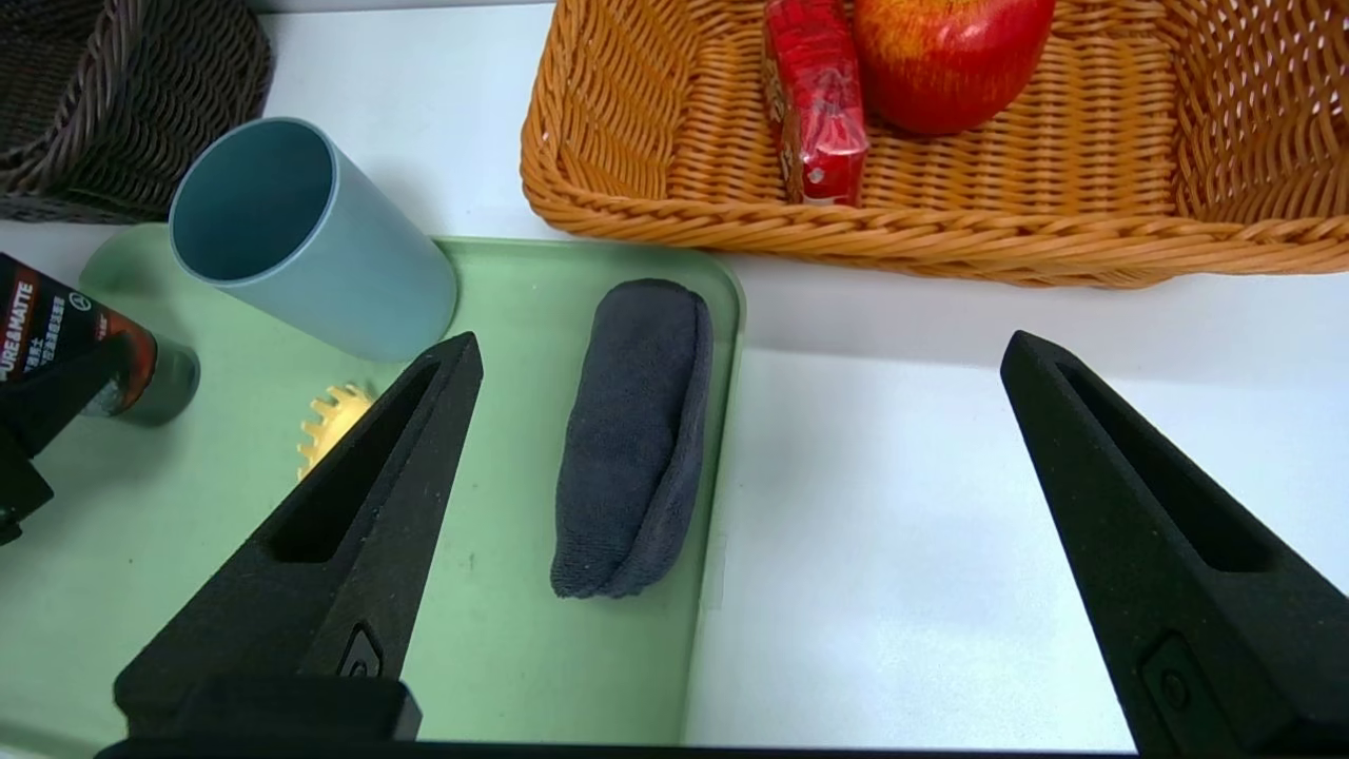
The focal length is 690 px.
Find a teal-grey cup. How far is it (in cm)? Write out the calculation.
Pixel: (349, 286)
Edges: (281, 319), (357, 168)
Size in pixels = √((357 − 281)² + (319 − 168)²) = 169 px
Physical size ≈ 6.6 cm
Depth = focal length × physical size / size in pixels = 690 × 6.6 / 169 = 26.9 cm
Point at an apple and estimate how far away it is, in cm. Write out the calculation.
Pixel: (949, 51)
Edges: (862, 67), (1035, 67)
Size in pixels = 1035 − 862 = 173 px
Physical size ≈ 7.0 cm
Depth = focal length × physical size / size in pixels = 690 × 7.0 / 173 = 27.9 cm
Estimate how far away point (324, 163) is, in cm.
28.2
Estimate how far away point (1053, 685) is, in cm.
25.5
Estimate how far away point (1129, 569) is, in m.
0.088
